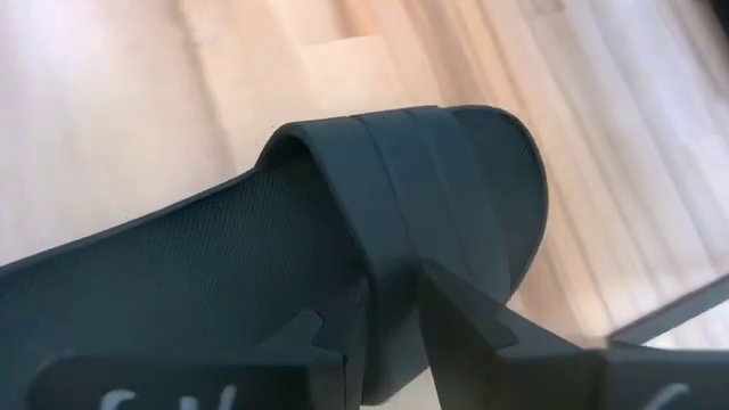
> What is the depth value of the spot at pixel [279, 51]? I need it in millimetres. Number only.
176
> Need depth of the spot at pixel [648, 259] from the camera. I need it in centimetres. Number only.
21.6
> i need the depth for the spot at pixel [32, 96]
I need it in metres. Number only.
0.143
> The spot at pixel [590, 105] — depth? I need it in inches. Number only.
9.0
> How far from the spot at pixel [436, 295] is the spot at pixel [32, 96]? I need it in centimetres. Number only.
17.0
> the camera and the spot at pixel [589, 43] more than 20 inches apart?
no
